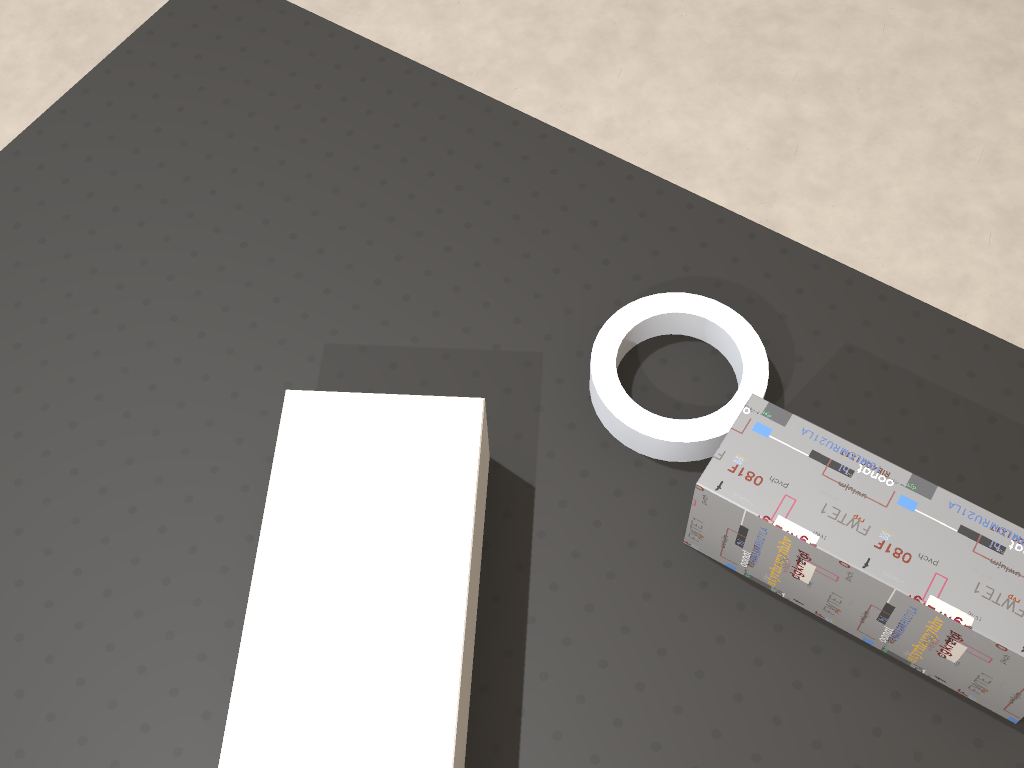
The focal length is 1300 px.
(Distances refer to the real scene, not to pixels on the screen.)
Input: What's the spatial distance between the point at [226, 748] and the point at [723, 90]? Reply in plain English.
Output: 1608 mm or so.
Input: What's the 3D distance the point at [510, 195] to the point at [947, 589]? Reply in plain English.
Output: Looks like 395 mm.
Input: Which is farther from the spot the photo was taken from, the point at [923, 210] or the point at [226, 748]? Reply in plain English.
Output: That would be the point at [923, 210].
